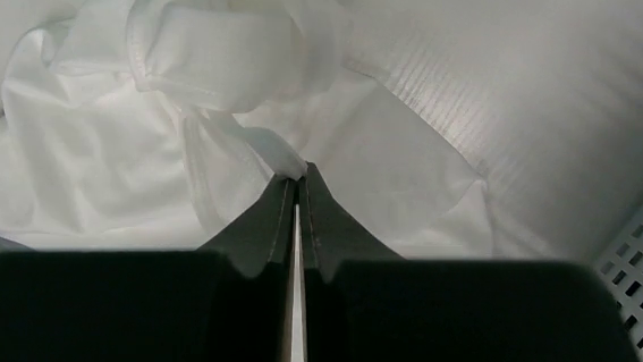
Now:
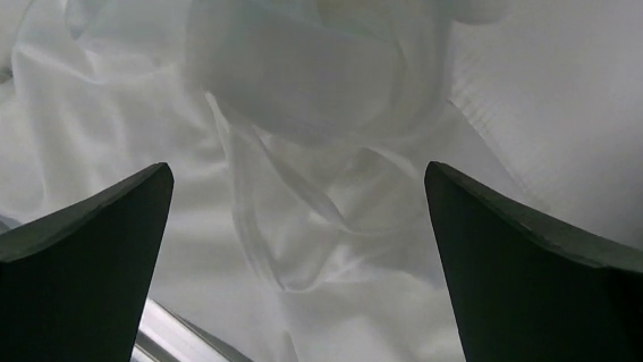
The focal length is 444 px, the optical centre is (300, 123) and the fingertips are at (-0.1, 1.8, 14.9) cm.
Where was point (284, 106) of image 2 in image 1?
[205, 83]
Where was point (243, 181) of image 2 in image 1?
[196, 167]
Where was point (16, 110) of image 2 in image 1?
[9, 139]
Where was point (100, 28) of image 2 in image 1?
[64, 54]
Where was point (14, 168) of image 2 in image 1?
[9, 188]
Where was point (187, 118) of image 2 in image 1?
[152, 127]
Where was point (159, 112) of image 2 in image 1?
[127, 125]
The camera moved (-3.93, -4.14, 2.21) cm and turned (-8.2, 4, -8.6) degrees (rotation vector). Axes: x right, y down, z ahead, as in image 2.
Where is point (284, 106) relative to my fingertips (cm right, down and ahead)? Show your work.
Same point in image 1: (205, 83)
Lens distortion: small
Corrected for the turn = (205, 83) rotated by (8.2, -4, 8.6) degrees = (181, 0)
Disparity in y = 0 - 106 = -106 px
Pixels from centre = 0 - 123 = -123 px
Depth = (focal length * move down - pixels from centre * move ahead) / disparity = (444 * (-4.14) - (-123) * 2.21) / (-106) = (-1838.16 - (-271.83)) / (-106) = -1566.33 / (-106) = 14.8 cm
Right of the camera = (x - centre x) * depth / focal length = (284 - 300) * 14.8 / 444 = -0.5 cm
Down from the camera = (y - centre y) * depth / focal length = (106 - 123) * 14.8 / 444 = -0.6 cm
From the fingertips = (right, down, depth) - fingertips = (-0.5, -0.6, 14.8) - (-0.1, 1.8, 14.9) = (-0.4, -2.4, -0.1) cm
Would the fingertips close on that exact spot? no
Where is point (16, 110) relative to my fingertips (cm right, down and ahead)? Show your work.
Same point in image 1: (9, 139)
Lens distortion: small
Corrected for the turn = (9, 139) rotated by (8.2, -4, 8.6) degrees = (-36, 26)
Disparity in y = 26 - 110 = -84 px
Pixels from centre = 26 - 123 = -97 px
Depth = (focal length * move down - pixels from centre * move ahead) / disparity = (444 * (-4.14) - (-97) * 2.21) / (-84) = (-1838.16 - (-214.37)) / (-84) = -1623.79 / (-84) = 19.3 cm
Right of the camera: about -12.5 cm
Down from the camera: about -0.6 cm
From the fingertips = (right, down, depth) - fingertips = (-12.5, -0.6, 19.3) - (-0.1, 1.8, 14.9) = (-12.4, -2.4, 4.4) cm
Would the fingertips close on that exact spot? no
